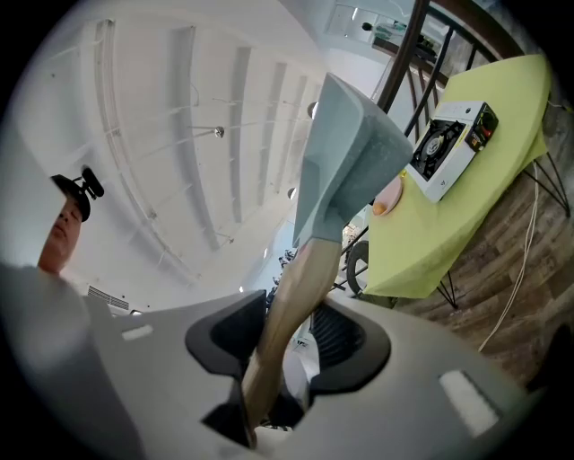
Input: Estimate the true distance between the point at [190, 176] and the point at [264, 233]. Answer in centimetres. Number only.
Output: 355
Input: Compute the depth of the point at [264, 233] in camera coordinates. Answer in centimetres. Number only.
Output: 555
Input: Determine whether the point at [246, 268] or the point at [185, 209] is closer to the camera.
Output: point at [185, 209]
Input: Please tell me whether the point at [190, 176] or the point at [169, 196] is farther from the camera.
Output: point at [190, 176]
Input: At what distance from the camera does the point at [197, 182] appear in centimetres? Number only.
Output: 261
Input: What's the depth of the point at [293, 176] in this frame in centimetres? Number only.
Output: 715
Input: I'm wondering how far the point at [169, 196] is from the point at [185, 209]. Answer in centimetres. Number only.
Output: 58
